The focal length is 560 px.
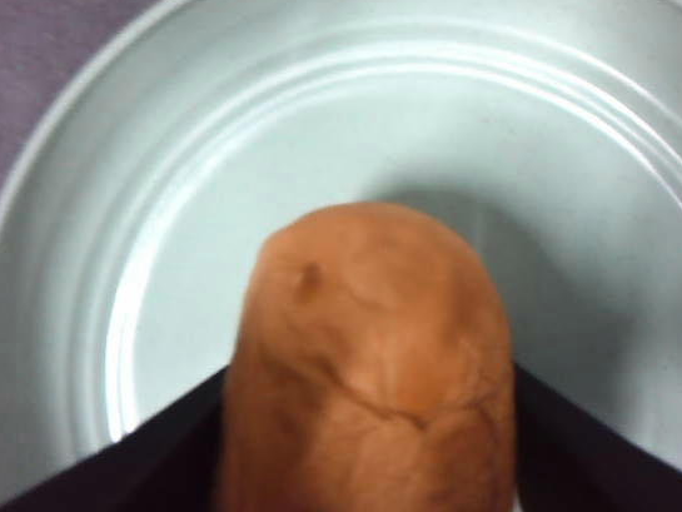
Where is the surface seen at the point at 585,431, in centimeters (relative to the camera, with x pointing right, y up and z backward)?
(3.9, -2.8, -8.9)

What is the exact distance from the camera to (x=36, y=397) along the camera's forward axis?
150mm

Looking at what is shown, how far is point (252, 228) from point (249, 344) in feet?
0.18

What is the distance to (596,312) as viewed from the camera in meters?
0.12

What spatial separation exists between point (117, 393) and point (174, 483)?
0.238 feet

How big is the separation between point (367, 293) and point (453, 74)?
0.06 m

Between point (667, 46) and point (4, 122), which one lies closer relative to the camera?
point (667, 46)

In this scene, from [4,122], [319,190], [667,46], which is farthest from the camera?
[4,122]

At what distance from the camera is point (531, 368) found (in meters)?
0.12

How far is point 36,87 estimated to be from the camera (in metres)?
0.17

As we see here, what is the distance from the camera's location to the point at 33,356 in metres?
0.15

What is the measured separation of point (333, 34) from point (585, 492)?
10.1 cm

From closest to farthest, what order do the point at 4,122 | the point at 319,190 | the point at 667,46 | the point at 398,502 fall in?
the point at 398,502 < the point at 667,46 < the point at 319,190 < the point at 4,122

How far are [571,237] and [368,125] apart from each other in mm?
51

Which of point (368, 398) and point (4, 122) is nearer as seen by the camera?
point (368, 398)

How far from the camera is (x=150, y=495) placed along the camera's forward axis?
0.08 metres

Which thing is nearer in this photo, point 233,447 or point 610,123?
point 233,447

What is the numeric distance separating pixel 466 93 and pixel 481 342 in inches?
2.41

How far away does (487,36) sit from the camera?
4.54 inches

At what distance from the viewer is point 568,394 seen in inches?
4.71

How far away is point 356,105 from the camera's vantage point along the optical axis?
130 millimetres

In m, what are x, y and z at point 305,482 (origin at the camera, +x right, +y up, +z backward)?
(-0.005, -0.030, -0.077)

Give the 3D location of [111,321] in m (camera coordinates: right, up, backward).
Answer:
(-0.059, -0.017, -0.150)
